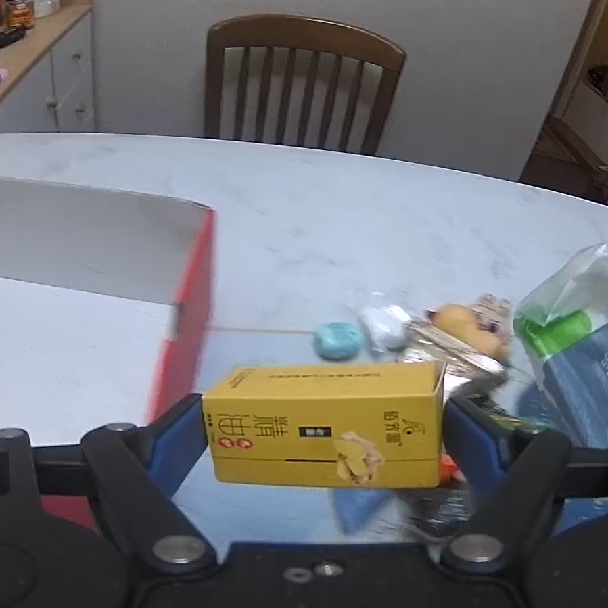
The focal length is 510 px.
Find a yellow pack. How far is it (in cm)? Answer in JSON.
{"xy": [301, 424], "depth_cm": 13.6}
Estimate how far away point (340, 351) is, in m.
0.399
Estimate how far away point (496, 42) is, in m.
1.183
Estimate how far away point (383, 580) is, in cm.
5.3
